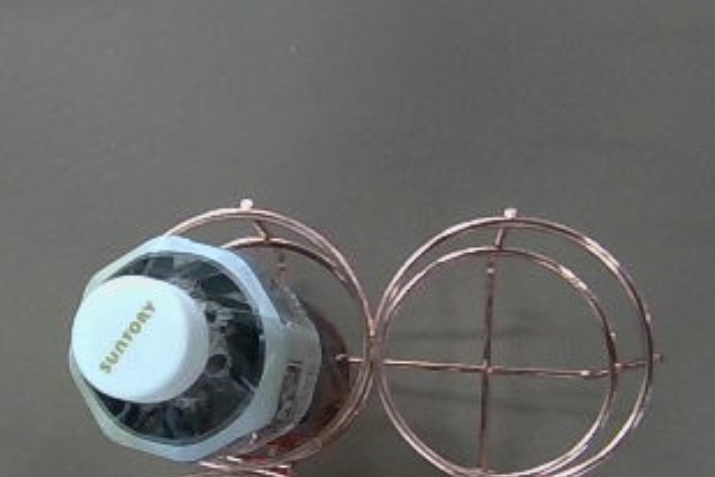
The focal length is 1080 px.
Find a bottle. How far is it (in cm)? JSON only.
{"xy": [200, 362], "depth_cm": 27.2}
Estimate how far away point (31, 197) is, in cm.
48.5
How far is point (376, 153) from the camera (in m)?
0.478
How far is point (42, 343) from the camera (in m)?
0.480
